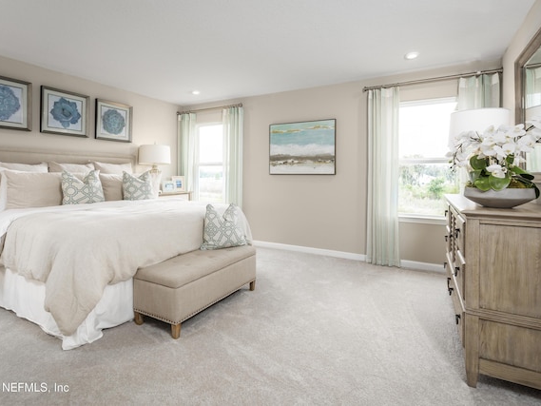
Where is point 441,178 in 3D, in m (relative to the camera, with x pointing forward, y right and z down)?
(3.78, 2.13, -0.31)

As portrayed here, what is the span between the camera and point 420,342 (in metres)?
2.12

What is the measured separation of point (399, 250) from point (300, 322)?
7.11ft

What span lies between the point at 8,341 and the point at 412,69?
15.5 feet

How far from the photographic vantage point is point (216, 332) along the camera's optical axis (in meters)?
2.23

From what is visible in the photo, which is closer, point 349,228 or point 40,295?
point 40,295

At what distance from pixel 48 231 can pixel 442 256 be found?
4060 millimetres

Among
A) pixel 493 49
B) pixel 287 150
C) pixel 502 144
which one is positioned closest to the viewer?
pixel 502 144

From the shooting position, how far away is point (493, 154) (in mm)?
1634

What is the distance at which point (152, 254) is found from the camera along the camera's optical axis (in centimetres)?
240

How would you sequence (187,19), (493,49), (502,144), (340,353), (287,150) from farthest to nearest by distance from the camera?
(287,150), (493,49), (187,19), (340,353), (502,144)

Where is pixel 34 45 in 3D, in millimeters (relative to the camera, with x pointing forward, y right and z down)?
(3081, -2418, -1618)

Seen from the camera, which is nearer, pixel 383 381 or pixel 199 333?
pixel 383 381

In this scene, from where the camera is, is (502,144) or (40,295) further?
(40,295)

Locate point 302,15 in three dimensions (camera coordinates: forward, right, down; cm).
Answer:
(256, 27, -158)

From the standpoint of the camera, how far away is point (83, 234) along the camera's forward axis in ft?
6.72

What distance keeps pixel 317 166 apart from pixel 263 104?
1.40 m

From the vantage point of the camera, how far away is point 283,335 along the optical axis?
220 cm

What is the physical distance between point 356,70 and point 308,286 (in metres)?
2.72

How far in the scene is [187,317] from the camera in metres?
2.21

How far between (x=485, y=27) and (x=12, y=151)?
4987mm

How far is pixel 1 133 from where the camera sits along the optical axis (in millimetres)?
3346

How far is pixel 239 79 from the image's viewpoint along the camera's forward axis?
4.17 metres
